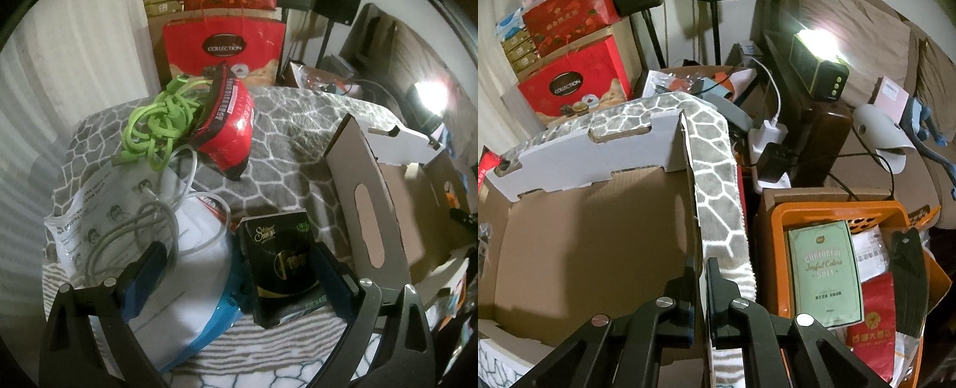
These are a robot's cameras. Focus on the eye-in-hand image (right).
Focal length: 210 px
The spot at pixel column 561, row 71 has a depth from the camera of 38.3 cm.
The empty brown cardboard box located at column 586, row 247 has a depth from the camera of 15.0 cm.
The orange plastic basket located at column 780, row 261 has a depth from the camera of 21.2 cm.
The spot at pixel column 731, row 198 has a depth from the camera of 18.8 cm.
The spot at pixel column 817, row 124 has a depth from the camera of 30.5 cm.
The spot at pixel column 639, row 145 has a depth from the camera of 16.1 cm.
